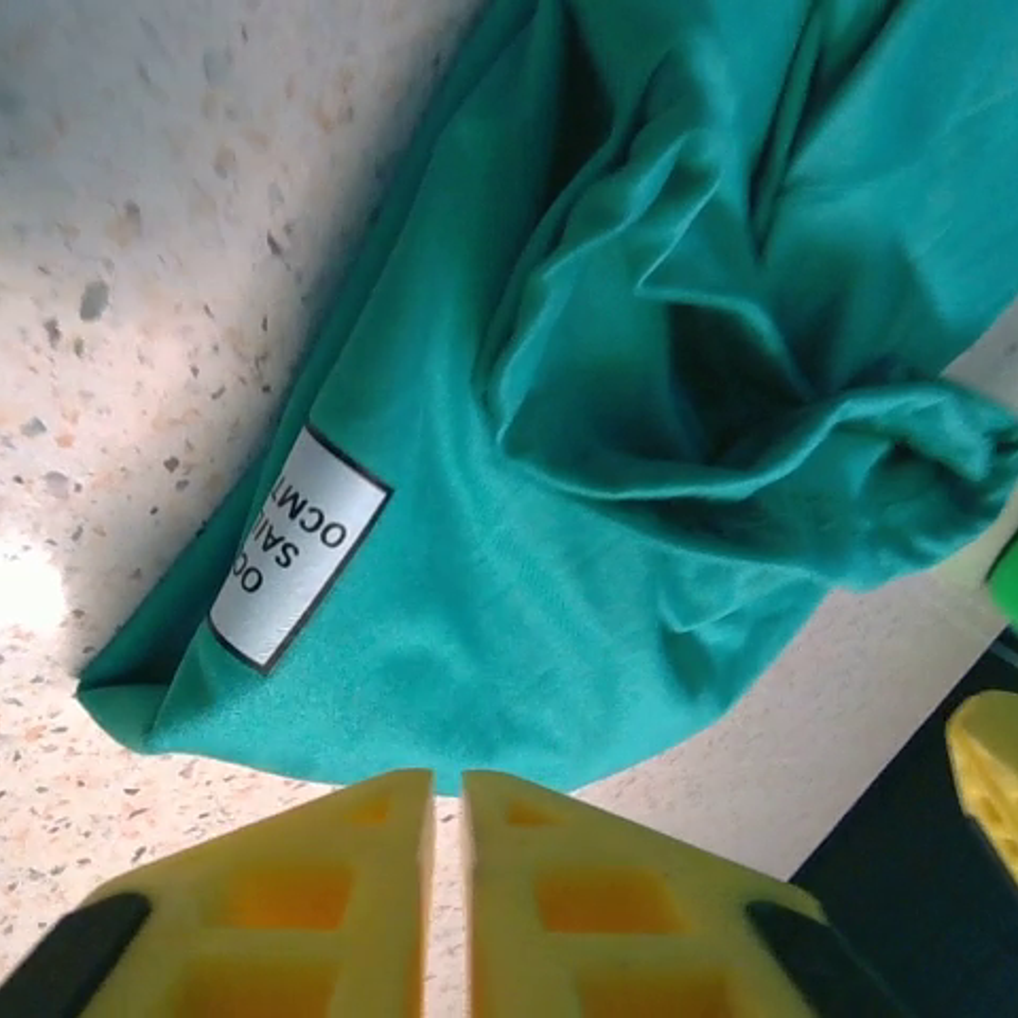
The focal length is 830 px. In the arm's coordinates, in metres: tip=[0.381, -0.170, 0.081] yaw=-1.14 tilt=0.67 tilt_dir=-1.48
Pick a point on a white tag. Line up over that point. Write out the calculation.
White tag: pixel (321, 507)
Spot straight below the gripper: (249, 563)
Error right in the image ≈ 0.013 m
Error up in the image ≈ 0.006 m
Image right, in the arm's axes = (cos(yaw), sin(yaw)) = (cos(-1.14), sin(-1.14)) = (0.418, -0.909)
Image up, in the arm's axes = (-sin(yaw), cos(yaw)) = (0.909, 0.418)
Move = error right × image right + error up × image up = 0.013 × (0.418, -0.909) + 0.006 × (0.909, 0.418) = (0.011, -0.009) m
Target = tip + move = (0.381, -0.170) + (0.011, -0.009) = (0.392, -0.179) m
Length of the move = √(0.011² + (-0.009)²) = 0.014 m
Lined up to begin with (within 0.02 m)? 0.014 < 0.02, so yes
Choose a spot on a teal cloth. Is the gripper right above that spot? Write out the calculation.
Teal cloth: pixel (745, 323)
Spot straight below the gripper: (249, 563)
Error right in the image ≈ 0.094 m
Error up in the image ≈ 0.017 m
Image right, in the arm's axes = (cos(yaw), sin(yaw)) = (cos(-1.14), sin(-1.14)) = (0.418, -0.909)
Image up, in the arm's axes = (-sin(yaw), cos(yaw)) = (0.909, 0.418)
Move = error right × image right + error up × image up = 0.094 × (0.418, -0.909) + 0.017 × (0.909, 0.418) = (0.055, -0.078) m
Target = tip + move = (0.381, -0.170) + (0.055, -0.078) = (0.436, -0.248) m
Length of the move = √(0.055² + (-0.078)²) = 0.095 m
Lined up (within 0.02 m)? 0.095 ≥ 0.02, so no
